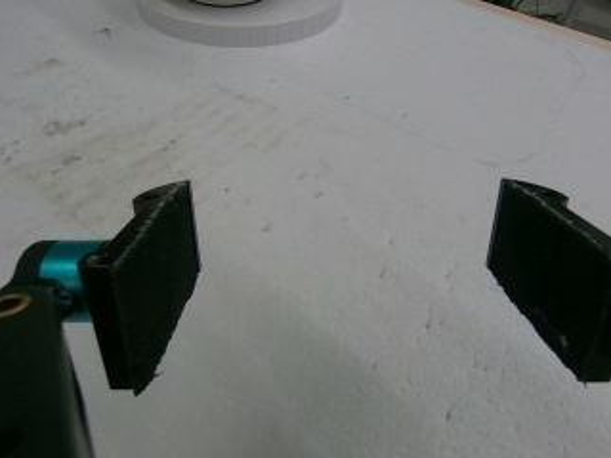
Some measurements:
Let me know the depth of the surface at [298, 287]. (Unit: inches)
6.6 inches
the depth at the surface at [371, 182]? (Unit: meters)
0.209 meters
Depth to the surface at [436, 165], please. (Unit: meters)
0.221 meters
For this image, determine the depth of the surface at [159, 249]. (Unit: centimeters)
8.9 centimeters
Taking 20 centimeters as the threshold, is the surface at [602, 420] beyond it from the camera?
No
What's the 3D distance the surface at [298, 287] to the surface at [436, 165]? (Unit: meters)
0.107 meters
